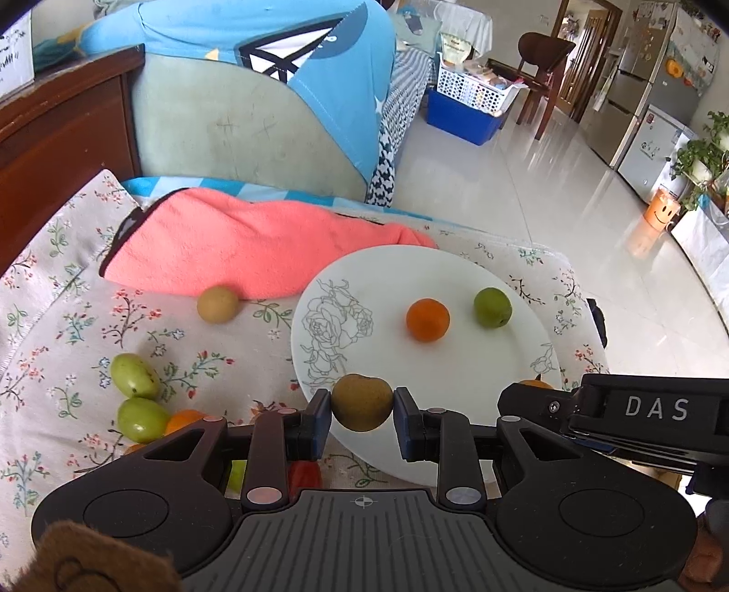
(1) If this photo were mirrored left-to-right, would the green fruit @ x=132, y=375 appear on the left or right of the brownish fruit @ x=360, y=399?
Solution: right
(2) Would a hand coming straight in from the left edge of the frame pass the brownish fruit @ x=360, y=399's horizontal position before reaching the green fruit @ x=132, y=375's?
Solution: no
